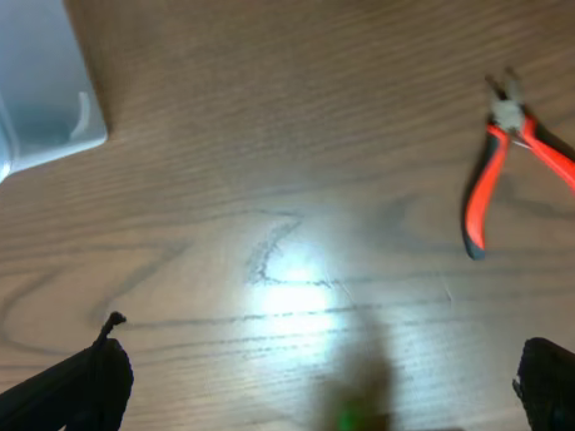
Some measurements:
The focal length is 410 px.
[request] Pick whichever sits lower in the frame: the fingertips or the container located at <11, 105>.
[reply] the fingertips
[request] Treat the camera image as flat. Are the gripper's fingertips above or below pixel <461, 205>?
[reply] below
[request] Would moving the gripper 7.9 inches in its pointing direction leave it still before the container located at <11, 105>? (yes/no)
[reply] no
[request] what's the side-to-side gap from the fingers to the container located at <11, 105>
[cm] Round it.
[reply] 15 centimetres left
